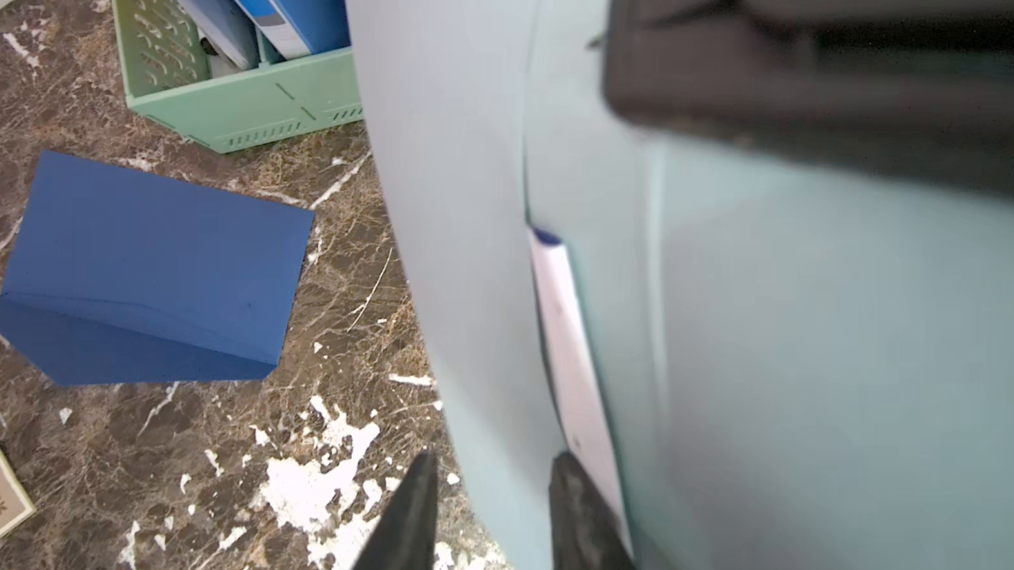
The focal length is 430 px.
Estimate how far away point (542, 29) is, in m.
0.067
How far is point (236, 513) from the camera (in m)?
0.314
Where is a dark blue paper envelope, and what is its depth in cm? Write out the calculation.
Location: (152, 280)
Edges: (10, 257), (288, 321)
Size in the image = √((288 − 10)² + (321 − 257)²) = 285 px
Real size ≈ 21.9 cm
Distance = focal length × real size ÷ size in the image = 430 × 21.9 ÷ 285 = 33.0 cm
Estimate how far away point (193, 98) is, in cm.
25.7
